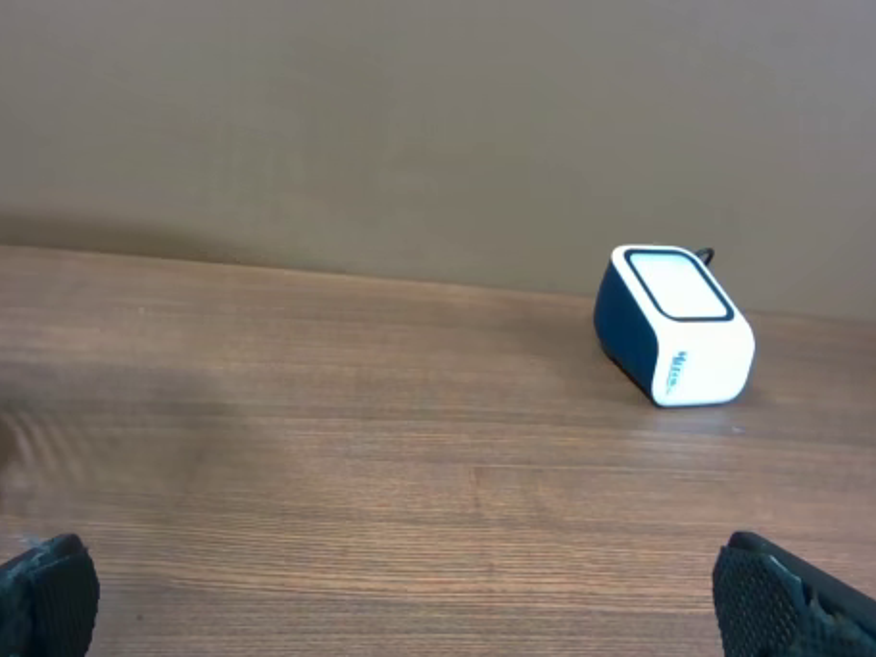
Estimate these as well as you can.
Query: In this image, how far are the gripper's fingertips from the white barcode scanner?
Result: Distance from the fingertips to the white barcode scanner: 415 mm.
